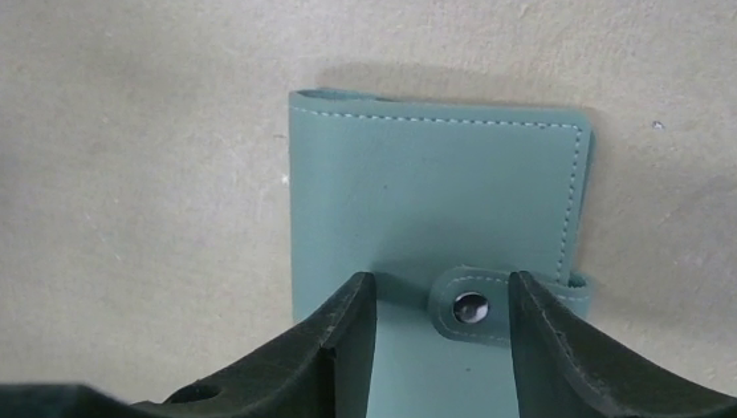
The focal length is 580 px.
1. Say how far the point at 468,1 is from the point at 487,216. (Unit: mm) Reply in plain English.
Somewhere around 54 mm.
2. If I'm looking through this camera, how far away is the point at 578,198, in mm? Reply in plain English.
Estimated at 145 mm.
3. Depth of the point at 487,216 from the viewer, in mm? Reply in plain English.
The point at 487,216 sits about 149 mm away.
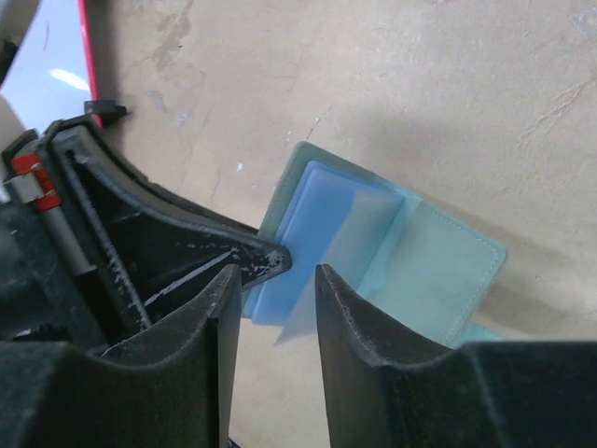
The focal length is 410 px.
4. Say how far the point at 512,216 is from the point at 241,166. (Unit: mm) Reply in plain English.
Somewhere around 202 mm.
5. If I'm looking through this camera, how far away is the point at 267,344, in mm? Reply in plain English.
Estimated at 322 mm.
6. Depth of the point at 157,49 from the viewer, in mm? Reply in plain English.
The point at 157,49 sits about 389 mm away.
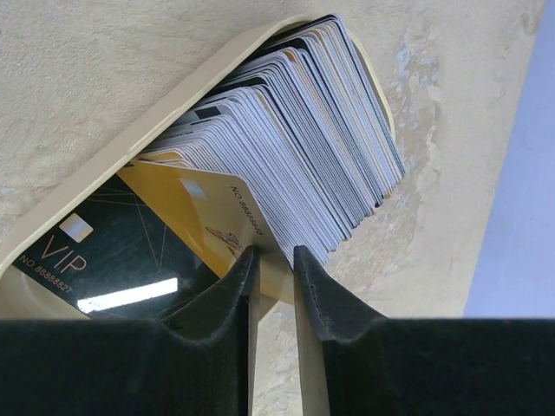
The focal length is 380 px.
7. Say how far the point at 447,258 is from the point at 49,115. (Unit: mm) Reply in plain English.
Somewhere around 314 mm.
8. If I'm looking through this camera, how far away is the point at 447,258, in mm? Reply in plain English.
Estimated at 332 mm.
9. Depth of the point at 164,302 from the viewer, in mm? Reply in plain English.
The point at 164,302 sits about 190 mm away.
